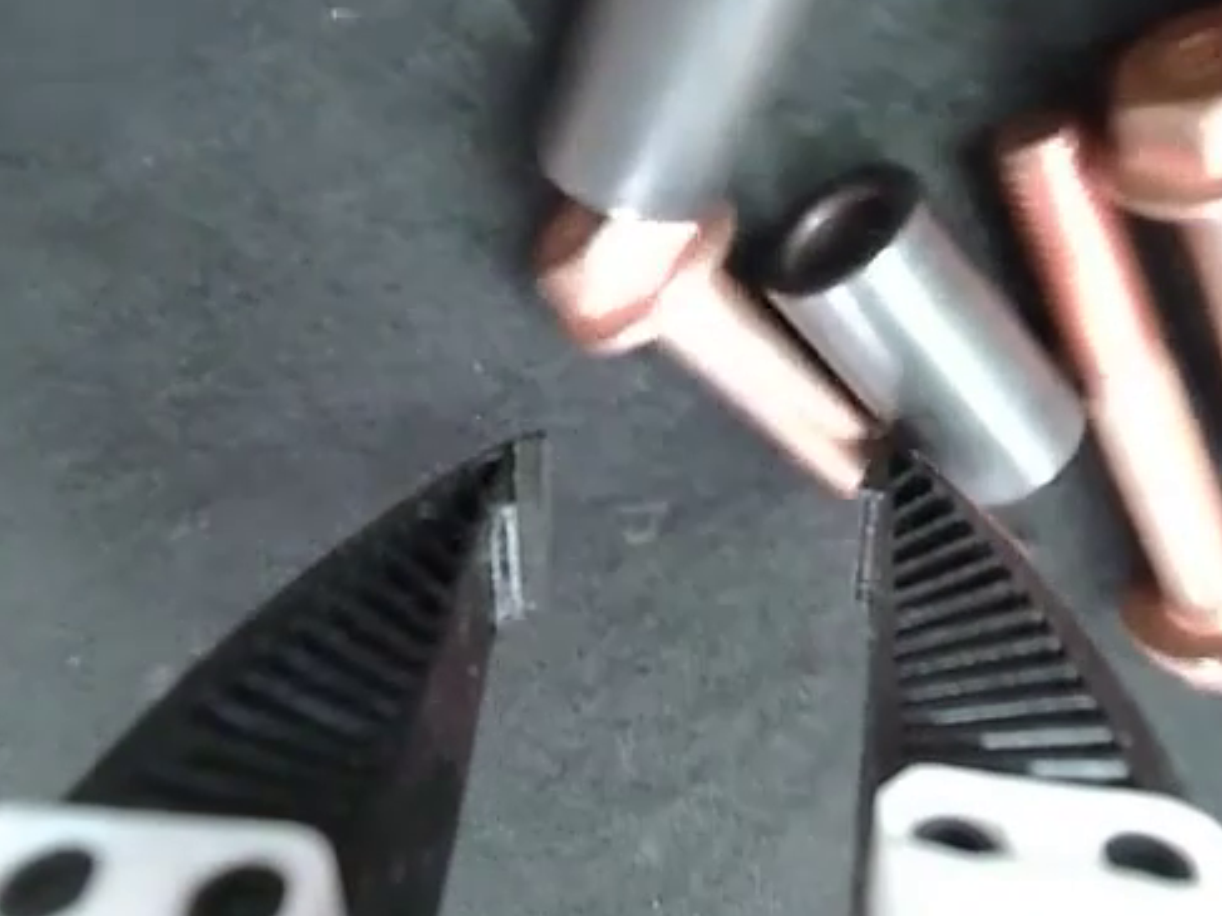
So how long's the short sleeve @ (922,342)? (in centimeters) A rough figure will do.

4 centimeters.

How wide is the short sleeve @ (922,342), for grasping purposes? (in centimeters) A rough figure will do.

2 centimeters.

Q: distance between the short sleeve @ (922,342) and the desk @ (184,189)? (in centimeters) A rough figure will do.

8 centimeters.

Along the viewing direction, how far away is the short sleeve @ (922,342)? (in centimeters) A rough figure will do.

11 centimeters.

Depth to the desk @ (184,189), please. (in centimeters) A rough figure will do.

12 centimeters.

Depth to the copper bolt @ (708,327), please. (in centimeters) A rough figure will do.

12 centimeters.

